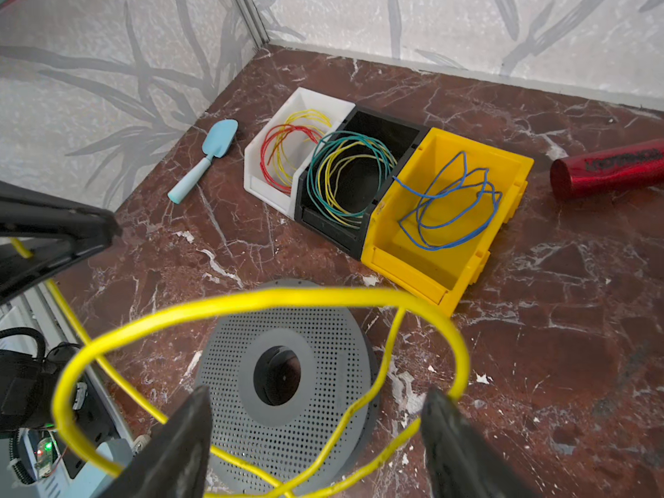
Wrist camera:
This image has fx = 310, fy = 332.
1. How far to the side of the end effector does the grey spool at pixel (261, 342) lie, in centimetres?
Left by 5.5 cm
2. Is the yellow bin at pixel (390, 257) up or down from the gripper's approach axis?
Down
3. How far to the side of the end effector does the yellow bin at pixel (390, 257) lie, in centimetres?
Right by 9.6 cm
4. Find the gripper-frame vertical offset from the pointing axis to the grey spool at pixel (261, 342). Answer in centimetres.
Down by 18.5 cm
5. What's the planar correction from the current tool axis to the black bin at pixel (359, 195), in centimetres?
Right by 7.7 cm, down by 9.5 cm
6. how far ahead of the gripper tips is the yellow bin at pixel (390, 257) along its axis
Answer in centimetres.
~25.3 cm
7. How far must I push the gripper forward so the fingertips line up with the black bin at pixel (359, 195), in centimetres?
~38.5 cm
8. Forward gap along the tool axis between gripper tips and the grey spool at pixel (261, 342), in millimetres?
~197 mm
